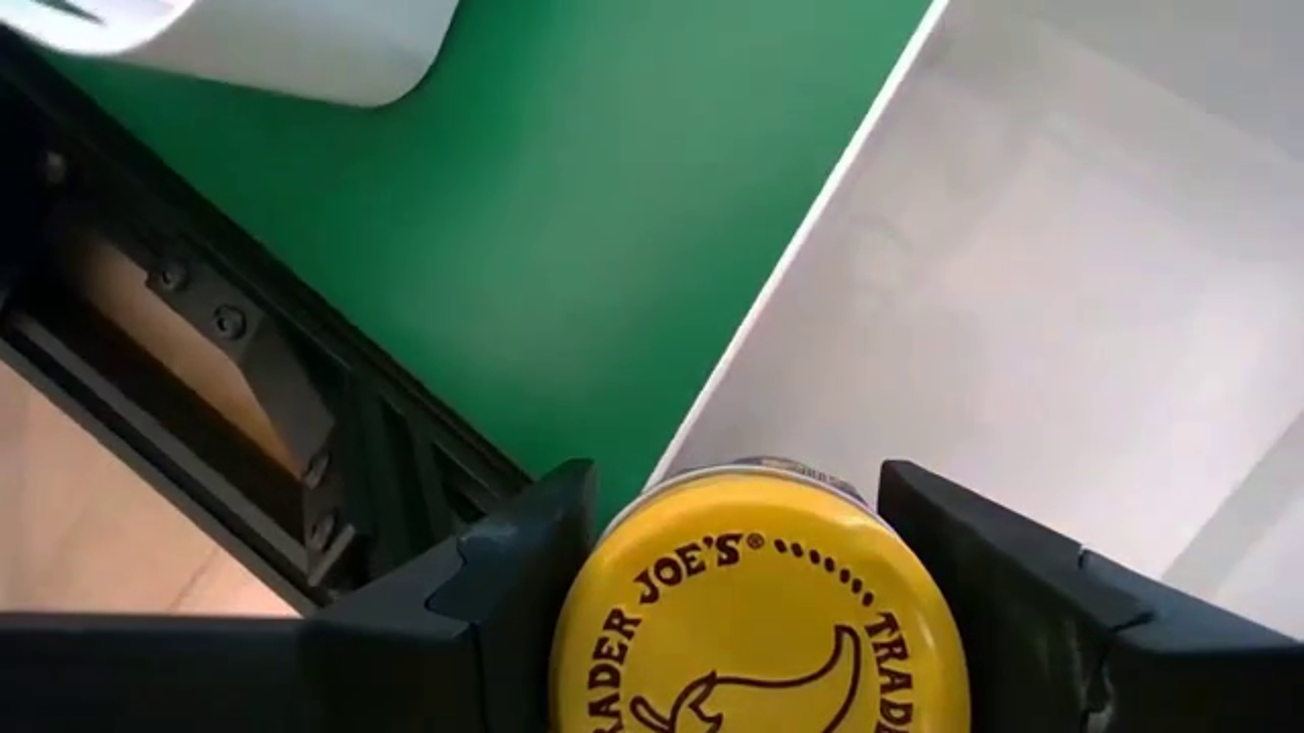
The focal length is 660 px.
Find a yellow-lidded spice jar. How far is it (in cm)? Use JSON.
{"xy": [752, 609], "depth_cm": 7.2}
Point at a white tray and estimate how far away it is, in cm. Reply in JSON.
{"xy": [1060, 265], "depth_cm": 16.6}
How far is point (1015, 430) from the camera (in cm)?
17.5
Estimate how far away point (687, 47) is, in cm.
17.1
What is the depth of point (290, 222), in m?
0.20
